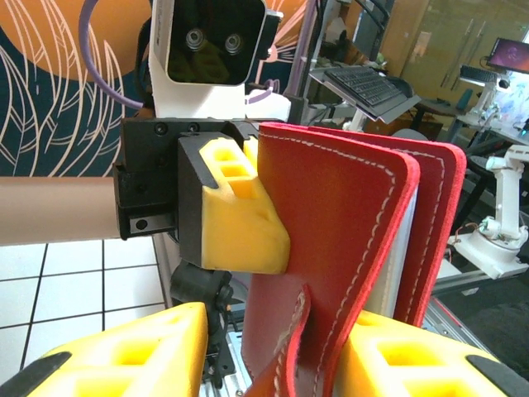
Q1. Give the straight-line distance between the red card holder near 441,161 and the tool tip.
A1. 0.06 m

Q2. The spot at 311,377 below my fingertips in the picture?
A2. yes

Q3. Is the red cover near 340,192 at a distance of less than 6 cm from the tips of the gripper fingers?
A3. yes

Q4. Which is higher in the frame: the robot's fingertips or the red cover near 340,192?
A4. the red cover near 340,192

